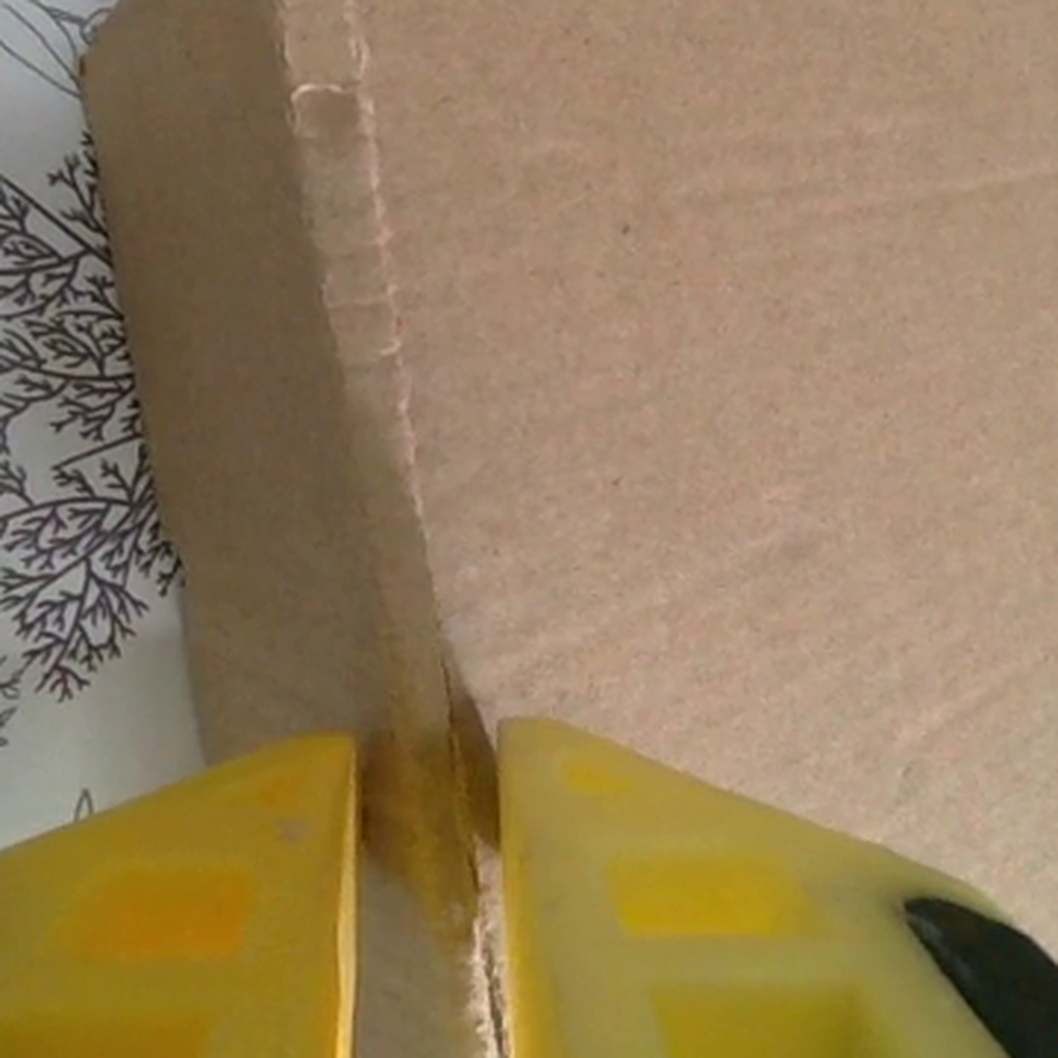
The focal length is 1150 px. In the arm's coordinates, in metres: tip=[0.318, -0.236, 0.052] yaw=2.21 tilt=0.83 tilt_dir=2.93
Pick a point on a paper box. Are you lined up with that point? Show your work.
Paper box: pixel (777, 333)
Where the gripper would land, going straight down: (428, 782)
Error right in the picture ≈ 0.041 m
Error up in the picture ≈ 0.038 m
Picture right, in the arm's axes = (cos(yaw), sin(yaw)) = (cos(2.21), sin(2.21)) = (-0.597, 0.803)
Picture up, in the arm's axes = (-sin(yaw), cos(yaw)) = (-0.803, -0.597)
Move = error right × picture right + error up × picture up = 0.041 × (-0.597, 0.803) + 0.038 × (-0.803, -0.597) = (-0.055, 0.010) m
Goal = tip + move = (0.318, -0.236) + (-0.055, 0.010) = (0.263, -0.226) m
Distance to move = √((-0.055)² + 0.010²) = 0.056 m
Lined up (within 0.02 m)? 0.056 ≥ 0.02, so no
